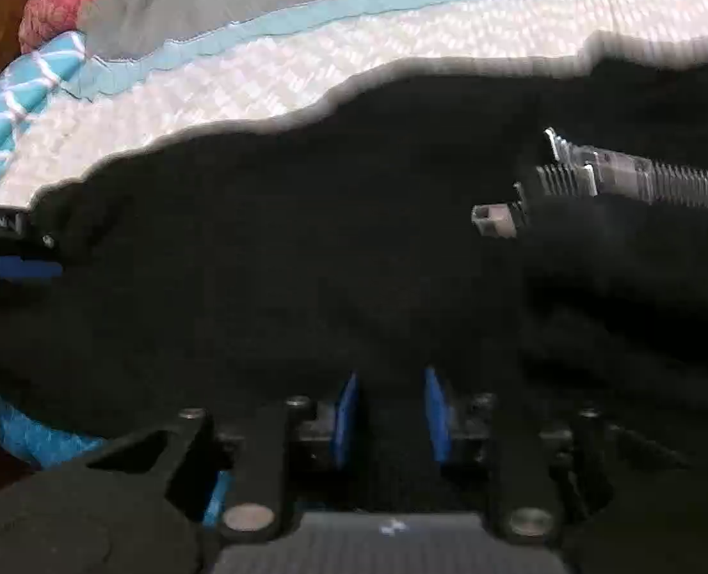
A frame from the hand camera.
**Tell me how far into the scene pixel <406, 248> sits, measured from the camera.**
Its depth is about 0.203 m.

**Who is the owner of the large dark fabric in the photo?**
The photo does not allow me to tell who owns the dark fabric.

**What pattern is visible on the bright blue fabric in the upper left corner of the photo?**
White crisscrossing lines

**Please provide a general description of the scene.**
A gripper is positioned over a large expanse of dark fabric lying on lighter bedding or cloth. A shiny, ridged, silvery object rests on the dark fabric toward the right. Parts of the image are blurred.

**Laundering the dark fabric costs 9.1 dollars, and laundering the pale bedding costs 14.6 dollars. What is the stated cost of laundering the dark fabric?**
The stated cost of laundering the dark fabric is 9.1 dollars.

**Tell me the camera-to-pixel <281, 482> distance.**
Roughly 0.069 m from the viewpoint.

